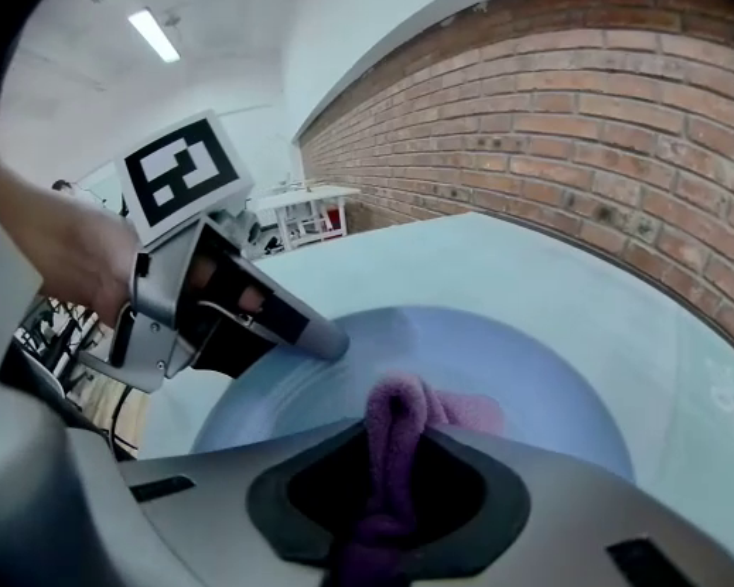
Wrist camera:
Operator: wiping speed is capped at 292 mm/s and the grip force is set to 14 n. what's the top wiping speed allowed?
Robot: 292 mm/s
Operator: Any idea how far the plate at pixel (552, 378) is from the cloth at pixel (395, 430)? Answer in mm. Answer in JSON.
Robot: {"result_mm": 114}
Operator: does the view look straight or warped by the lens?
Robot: warped, like a fisheye
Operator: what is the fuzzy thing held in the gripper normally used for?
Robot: it's normally used for wiping or drying things.
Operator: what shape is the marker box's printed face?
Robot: it's roughly square.
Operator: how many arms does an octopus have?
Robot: eight
